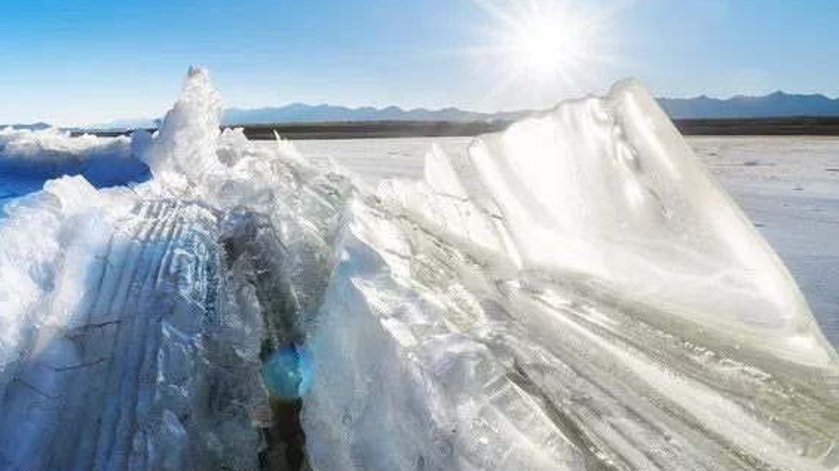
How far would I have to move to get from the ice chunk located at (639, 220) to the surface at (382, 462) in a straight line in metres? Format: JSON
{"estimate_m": 0.763}

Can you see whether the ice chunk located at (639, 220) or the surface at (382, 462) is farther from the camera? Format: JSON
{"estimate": "ice chunk located at (639, 220)"}

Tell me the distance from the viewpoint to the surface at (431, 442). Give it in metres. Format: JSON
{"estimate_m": 0.828}

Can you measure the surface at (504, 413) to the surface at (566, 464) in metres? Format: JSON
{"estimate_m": 0.094}

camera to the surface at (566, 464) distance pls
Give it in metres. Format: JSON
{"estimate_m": 0.798}

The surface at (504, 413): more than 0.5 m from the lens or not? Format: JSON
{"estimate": true}

